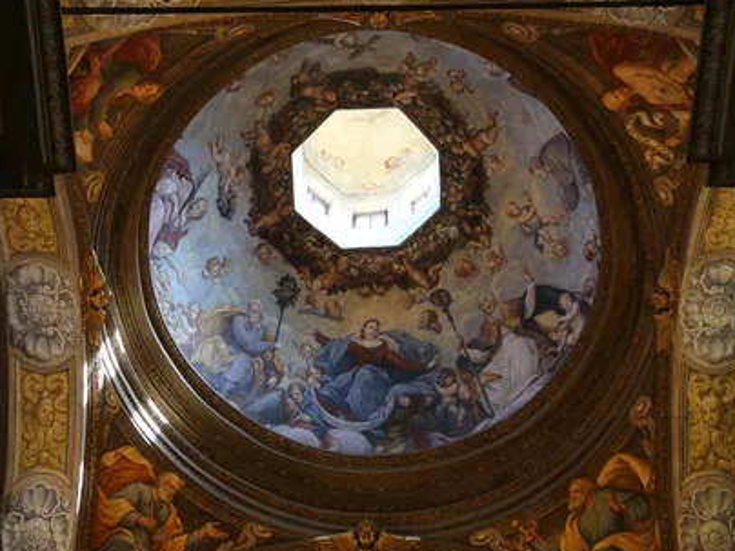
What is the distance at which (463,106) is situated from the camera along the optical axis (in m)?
16.7

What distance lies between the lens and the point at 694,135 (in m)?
8.37

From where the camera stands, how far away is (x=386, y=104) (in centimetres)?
1683

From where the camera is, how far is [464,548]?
46.5ft

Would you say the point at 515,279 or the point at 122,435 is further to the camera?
the point at 515,279

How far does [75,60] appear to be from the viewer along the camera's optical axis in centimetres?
1152

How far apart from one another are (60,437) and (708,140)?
25.6ft

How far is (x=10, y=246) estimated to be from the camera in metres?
12.6

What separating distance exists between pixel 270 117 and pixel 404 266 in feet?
9.73

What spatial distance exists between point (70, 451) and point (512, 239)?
22.7 feet

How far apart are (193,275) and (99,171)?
11.6 feet

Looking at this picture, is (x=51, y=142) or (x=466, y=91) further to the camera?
(x=466, y=91)

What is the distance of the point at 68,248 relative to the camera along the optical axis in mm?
12817

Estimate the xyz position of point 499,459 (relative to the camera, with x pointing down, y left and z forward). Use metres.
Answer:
(2.25, -1.61, 14.82)

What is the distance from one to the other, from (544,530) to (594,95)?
16.4 ft

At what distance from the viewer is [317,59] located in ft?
52.3

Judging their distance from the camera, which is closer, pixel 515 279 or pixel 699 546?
pixel 699 546

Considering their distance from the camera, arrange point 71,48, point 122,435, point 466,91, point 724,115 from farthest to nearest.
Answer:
point 466,91 → point 122,435 → point 71,48 → point 724,115

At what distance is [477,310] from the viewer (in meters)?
17.0

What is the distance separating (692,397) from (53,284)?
6.98m

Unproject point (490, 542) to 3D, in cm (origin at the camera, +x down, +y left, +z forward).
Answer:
(313, -144, 1414)

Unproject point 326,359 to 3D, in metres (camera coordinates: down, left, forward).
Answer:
(1.19, 0.58, 17.12)

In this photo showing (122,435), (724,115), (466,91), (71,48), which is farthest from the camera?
(466,91)
